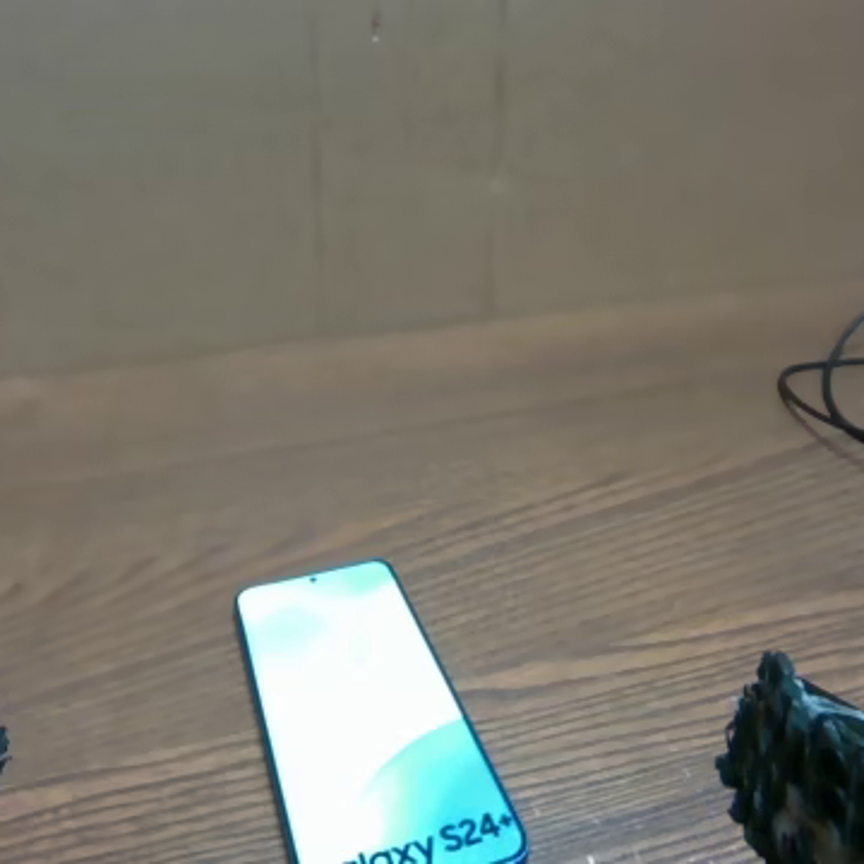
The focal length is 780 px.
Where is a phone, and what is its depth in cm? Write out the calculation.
Pixel: (392, 795)
Opposite edges: (269, 750), (461, 707)
Size in pixels = √((461 − 269)² + (750 − 707)²) = 197 px
True size ≈ 7.3 cm
Distance from the camera = focal length × true size ÷ size in pixels = 780 × 7.3 ÷ 197 = 28.9 cm
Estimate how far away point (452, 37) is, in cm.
55.8
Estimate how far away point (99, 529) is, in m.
0.41
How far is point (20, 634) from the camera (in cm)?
34.7
